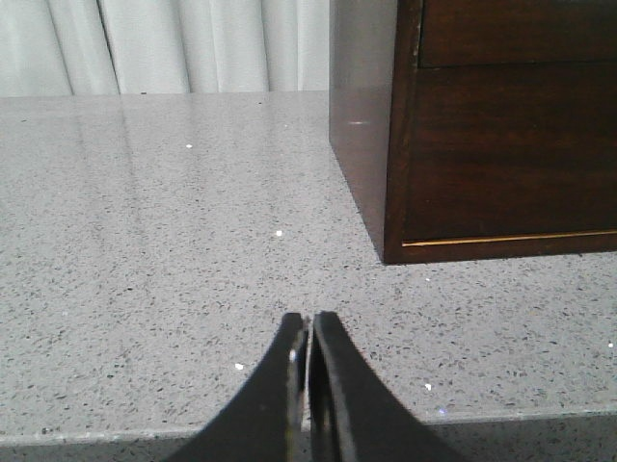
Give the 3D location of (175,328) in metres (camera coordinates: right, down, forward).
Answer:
(-0.068, 0.060, 0.240)

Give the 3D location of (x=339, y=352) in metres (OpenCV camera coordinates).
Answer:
(0.006, 0.027, 0.089)

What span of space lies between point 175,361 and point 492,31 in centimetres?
21.8

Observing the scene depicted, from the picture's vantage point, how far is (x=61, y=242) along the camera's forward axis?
12.78 inches

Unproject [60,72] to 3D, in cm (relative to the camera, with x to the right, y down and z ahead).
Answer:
(-38.1, -21.0, 73.0)

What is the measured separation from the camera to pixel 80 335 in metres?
0.24

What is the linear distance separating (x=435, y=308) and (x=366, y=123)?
0.414 ft

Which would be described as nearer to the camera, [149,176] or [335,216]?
[335,216]

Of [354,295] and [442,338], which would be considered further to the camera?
[354,295]

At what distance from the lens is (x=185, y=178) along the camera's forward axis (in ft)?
1.40

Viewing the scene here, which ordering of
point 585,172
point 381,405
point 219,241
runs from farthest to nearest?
point 219,241 > point 585,172 > point 381,405

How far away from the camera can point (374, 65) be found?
0.28 meters

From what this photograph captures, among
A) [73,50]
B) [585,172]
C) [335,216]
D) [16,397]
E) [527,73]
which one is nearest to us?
[16,397]

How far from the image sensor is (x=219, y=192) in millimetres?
397

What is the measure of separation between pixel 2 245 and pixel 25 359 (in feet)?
0.43

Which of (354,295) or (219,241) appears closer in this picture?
(354,295)

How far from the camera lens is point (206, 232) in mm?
333

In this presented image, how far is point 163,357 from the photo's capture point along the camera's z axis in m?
0.22

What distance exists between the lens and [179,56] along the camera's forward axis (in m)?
0.72

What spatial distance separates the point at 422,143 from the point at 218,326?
14.4cm

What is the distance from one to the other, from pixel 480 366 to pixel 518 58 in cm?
15.1

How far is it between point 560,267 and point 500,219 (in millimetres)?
45

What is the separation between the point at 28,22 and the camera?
2.280 feet
